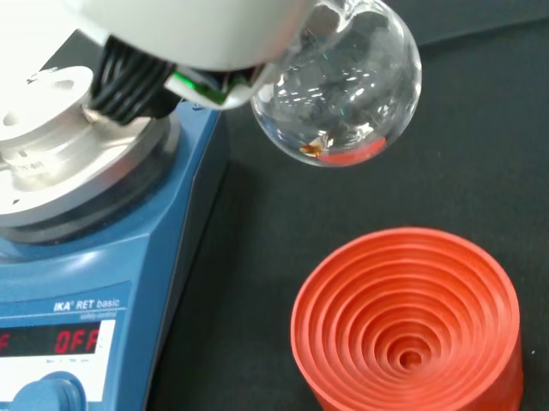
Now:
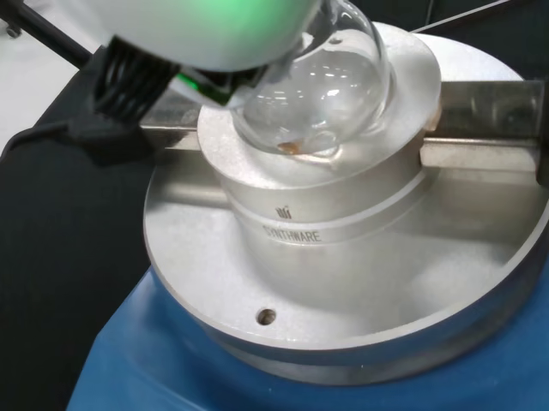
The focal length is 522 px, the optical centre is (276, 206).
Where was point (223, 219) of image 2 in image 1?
[6, 173]
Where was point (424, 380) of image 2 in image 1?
[110, 226]
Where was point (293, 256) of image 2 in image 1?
[35, 176]
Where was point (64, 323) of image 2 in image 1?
out of view
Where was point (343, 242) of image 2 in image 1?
[58, 164]
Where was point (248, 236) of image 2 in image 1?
[16, 175]
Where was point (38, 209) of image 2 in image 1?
out of view
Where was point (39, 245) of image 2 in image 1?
out of view
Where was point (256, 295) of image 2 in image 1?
[15, 195]
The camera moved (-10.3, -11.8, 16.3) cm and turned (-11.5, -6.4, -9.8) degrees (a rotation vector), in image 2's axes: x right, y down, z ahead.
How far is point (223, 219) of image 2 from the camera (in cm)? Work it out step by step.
Same point in image 1: (6, 173)
Lens distortion: small
Corrected for the turn = (6, 173) rotated by (11.5, 6.4, 9.8) degrees = (85, 29)
Shift in y = 29 - 219 = -190 px
Pixels from centre = 29 - 206 = -177 px
Depth = (focal length · move down - pixels from centre · move ahead) / shift = (522 · (-11.8) - (-177) · 16.3) / (-190) = (-6159.6 - (-2885.1)) / (-190) = -3274.5 / (-190) = 17.2 cm
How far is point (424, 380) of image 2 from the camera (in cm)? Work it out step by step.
Same point in image 1: (110, 226)
Lens distortion: small
Corrected for the turn = (110, 226) rotated by (11.5, 6.4, 9.8) degrees = (178, 98)
Shift in y = 98 - 380 = -282 px
Pixels from centre = 98 - 206 = -108 px
Depth = (focal length · move down - pixels from centre · move ahead) / shift = (522 · (-11.8) - (-108) · 16.3) / (-282) = (-6159.6 - (-1760.4)) / (-282) = -4399.2 / (-282) = 15.6 cm
